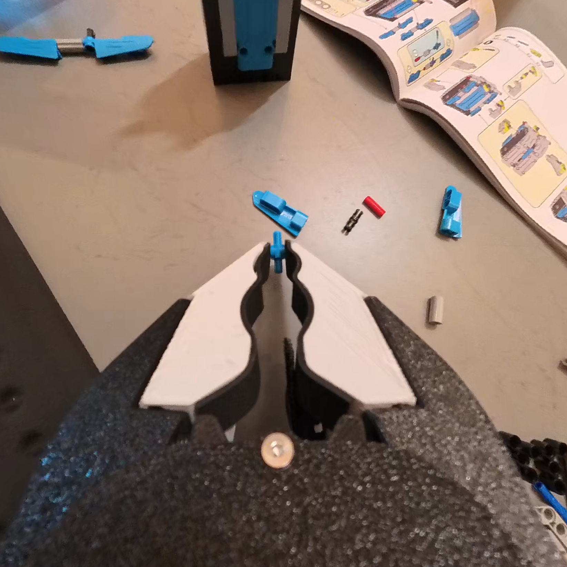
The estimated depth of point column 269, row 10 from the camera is 14.7 centimeters.
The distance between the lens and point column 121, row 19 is 19.6 centimeters.
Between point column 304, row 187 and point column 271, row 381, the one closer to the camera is point column 271, row 381.
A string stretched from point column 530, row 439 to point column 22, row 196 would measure 32.2 centimeters.
